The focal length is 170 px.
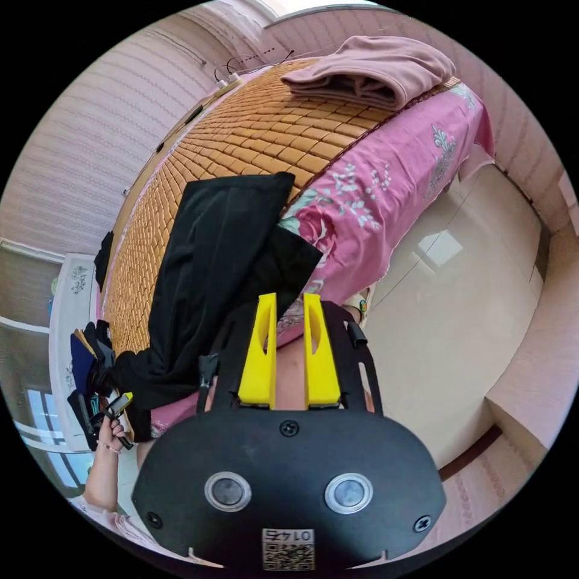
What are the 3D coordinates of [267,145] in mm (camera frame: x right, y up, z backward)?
(-36, 226, -194)

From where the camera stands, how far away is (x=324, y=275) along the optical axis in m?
0.18

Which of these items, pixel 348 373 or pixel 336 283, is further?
pixel 336 283

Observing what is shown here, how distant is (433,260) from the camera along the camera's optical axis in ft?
1.65

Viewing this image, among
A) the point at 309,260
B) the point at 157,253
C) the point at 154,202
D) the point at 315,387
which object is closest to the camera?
the point at 315,387

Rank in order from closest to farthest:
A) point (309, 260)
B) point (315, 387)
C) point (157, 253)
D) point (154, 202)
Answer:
point (315, 387)
point (309, 260)
point (157, 253)
point (154, 202)

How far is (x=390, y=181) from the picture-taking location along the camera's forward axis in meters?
0.14

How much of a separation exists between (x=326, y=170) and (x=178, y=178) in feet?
1.44

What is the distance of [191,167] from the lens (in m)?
0.31

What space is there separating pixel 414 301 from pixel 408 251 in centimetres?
19.3

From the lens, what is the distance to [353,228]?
159mm

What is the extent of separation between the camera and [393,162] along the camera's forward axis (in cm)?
13.2

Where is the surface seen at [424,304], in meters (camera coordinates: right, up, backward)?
(0.486, -0.031, -0.508)

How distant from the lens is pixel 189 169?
0.31 meters

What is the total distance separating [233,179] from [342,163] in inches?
5.38

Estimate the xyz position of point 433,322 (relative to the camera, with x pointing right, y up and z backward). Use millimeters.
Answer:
(517, -96, -485)

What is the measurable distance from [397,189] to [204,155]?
41.3 cm

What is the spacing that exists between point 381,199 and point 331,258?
0.09m

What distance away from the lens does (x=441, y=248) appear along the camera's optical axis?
0.49 metres

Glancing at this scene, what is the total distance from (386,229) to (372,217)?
38 mm

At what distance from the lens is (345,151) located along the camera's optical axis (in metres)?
0.14

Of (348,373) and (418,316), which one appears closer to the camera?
(348,373)
